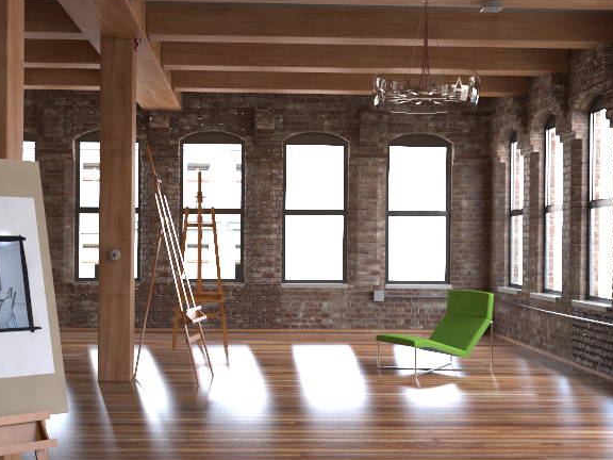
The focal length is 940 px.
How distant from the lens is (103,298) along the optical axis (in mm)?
8408

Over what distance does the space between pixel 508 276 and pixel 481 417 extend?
6.36 metres

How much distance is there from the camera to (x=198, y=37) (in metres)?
8.61

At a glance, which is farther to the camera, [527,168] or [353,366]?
[527,168]

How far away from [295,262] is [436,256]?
2049 millimetres

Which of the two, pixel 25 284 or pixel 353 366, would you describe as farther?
pixel 353 366

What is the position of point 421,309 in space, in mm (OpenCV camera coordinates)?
(1646, 1133, 13478)

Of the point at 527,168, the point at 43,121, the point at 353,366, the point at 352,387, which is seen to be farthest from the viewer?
the point at 43,121

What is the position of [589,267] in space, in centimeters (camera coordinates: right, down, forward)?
(298, 40, 1004)

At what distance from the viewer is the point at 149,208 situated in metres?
13.3

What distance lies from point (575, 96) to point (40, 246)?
765 centimetres

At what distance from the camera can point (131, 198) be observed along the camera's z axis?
8.44m

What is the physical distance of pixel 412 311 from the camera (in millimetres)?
13468

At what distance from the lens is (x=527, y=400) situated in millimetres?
7672

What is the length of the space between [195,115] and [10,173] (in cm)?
990

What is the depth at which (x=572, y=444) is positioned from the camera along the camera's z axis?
601 cm

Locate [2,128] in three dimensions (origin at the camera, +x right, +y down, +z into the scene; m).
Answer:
(-1.31, -0.44, 4.05)

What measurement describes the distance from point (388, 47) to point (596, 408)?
4.51 m

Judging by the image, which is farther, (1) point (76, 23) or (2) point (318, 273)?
(2) point (318, 273)

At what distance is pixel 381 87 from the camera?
7017 mm

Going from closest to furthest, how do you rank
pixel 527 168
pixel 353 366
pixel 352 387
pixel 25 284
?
pixel 25 284
pixel 352 387
pixel 353 366
pixel 527 168

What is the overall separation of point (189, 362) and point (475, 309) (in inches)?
118

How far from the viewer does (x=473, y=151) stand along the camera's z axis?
13.5m
